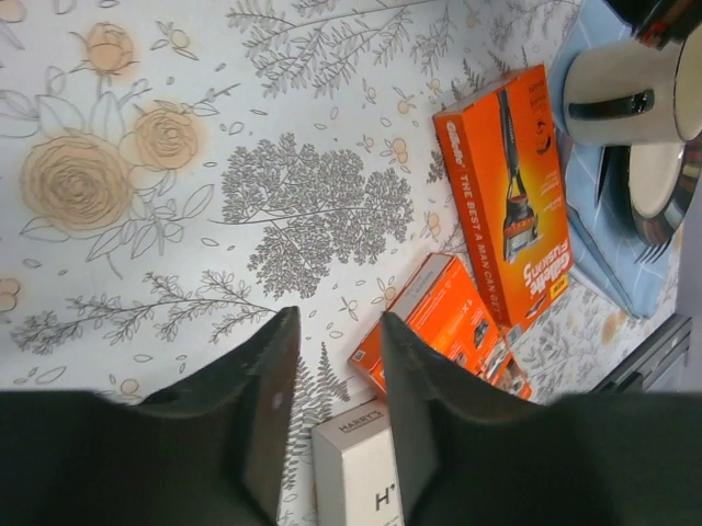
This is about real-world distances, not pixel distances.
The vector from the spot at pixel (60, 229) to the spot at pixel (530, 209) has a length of 12 inches.
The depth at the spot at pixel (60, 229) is 7 inches.
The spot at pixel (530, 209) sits 13 inches from the camera.
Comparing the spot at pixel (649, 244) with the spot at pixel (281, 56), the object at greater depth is the spot at pixel (649, 244).
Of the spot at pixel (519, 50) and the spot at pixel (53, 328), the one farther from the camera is the spot at pixel (519, 50).
